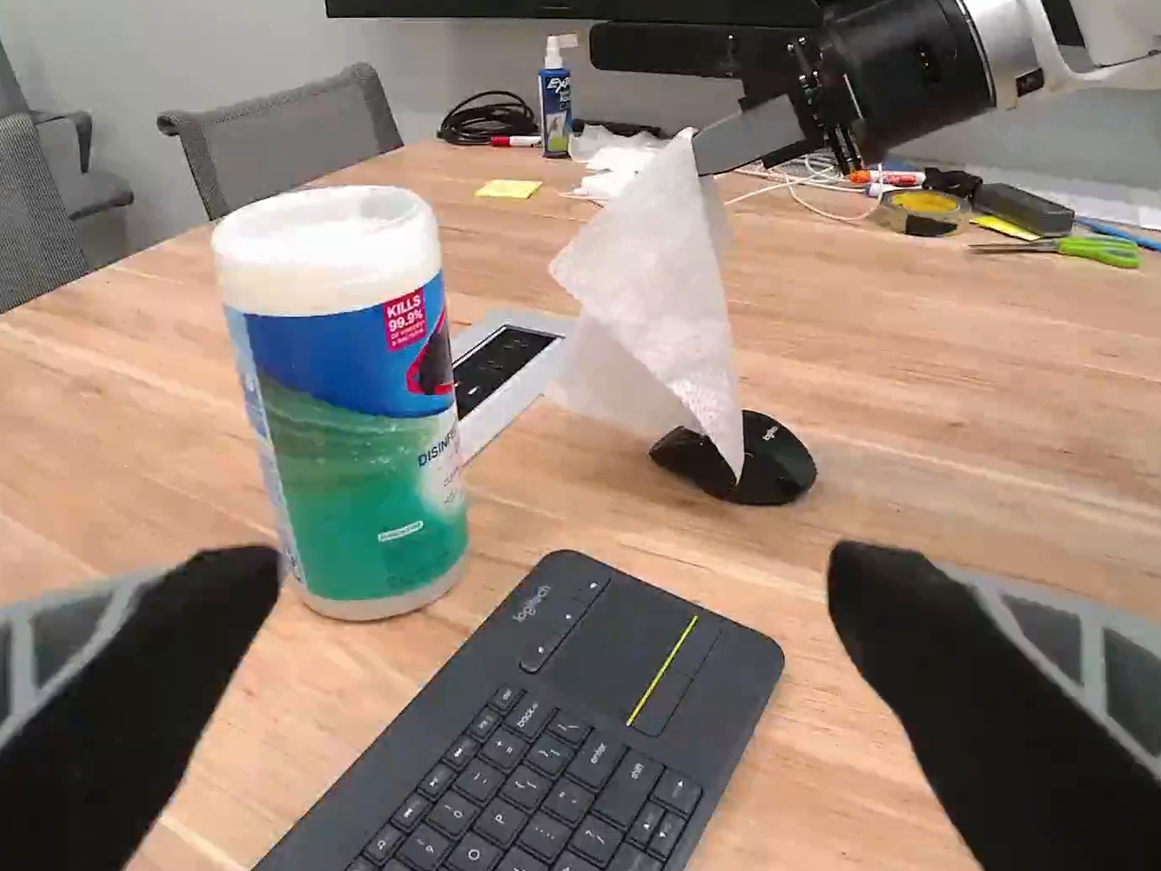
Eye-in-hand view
A point further along the ray from the disinfecting wipe past the black Logitech mouse lies on which side of the black Logitech mouse, right or left?
right

Facing the camera, which way do I nudge the disinfecting wipe so it gets nearer the black Logitech mouse, my left or right?
left

Starting at the camera, which would the arm touch after the longer straight move, the disinfecting wipe or the black Logitech mouse?
the black Logitech mouse

